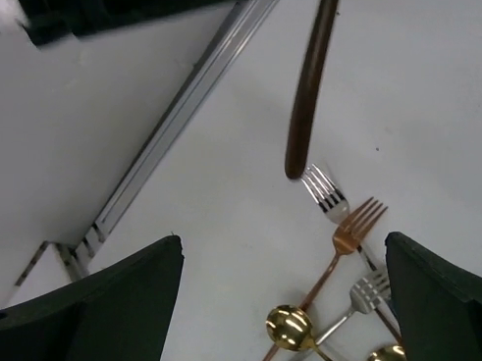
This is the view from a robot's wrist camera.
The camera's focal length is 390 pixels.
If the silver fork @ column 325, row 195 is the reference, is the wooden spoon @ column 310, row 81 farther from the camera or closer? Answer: closer
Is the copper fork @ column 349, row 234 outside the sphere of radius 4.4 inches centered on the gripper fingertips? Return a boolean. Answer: true
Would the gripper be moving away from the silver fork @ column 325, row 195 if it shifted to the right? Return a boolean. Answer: false
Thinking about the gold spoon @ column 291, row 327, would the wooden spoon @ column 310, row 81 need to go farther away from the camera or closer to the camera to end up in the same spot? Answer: farther
